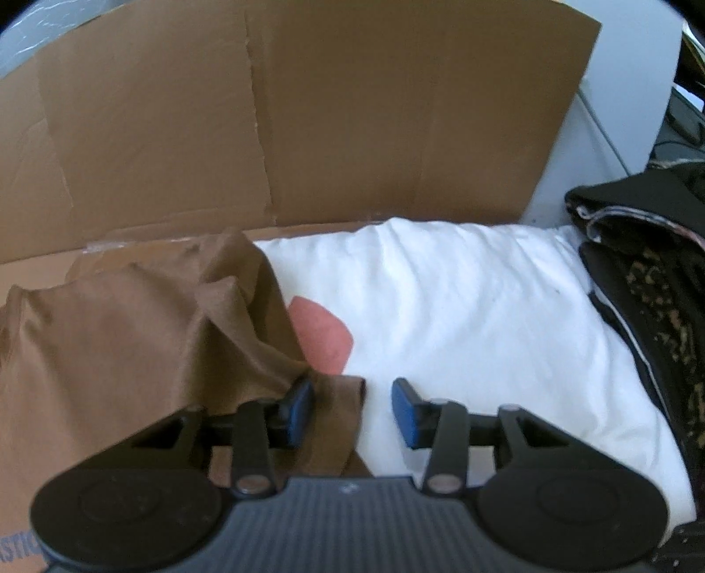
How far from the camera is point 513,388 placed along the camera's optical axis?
0.15 m

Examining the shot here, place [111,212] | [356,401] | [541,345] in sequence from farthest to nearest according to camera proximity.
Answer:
[111,212] → [541,345] → [356,401]

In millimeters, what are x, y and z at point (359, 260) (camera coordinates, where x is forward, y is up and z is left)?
(205, 30, -4)

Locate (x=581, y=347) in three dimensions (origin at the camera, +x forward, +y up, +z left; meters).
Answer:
(0.171, -0.025, -0.146)

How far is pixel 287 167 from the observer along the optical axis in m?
0.22

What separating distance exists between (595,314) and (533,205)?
12.6cm

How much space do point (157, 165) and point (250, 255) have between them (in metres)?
0.11

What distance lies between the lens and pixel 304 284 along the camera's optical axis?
196 mm

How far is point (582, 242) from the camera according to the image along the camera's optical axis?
0.762ft

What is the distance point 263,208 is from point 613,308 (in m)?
0.28

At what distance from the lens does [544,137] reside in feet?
0.66

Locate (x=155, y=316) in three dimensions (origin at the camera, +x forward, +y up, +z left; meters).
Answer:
(0.165, -0.005, 0.115)

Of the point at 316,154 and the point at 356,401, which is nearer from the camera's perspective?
the point at 356,401

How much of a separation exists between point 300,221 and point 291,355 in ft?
0.48

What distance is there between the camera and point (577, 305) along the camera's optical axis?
0.628ft

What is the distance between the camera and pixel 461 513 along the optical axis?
1.88 inches

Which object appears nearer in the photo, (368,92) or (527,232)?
(368,92)

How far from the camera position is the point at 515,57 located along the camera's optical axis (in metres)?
0.15

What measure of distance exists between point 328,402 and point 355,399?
0.01m

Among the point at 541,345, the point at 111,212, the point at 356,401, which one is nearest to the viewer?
the point at 356,401

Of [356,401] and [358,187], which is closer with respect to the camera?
[356,401]

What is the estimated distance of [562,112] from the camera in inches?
6.98

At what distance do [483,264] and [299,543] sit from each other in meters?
0.20
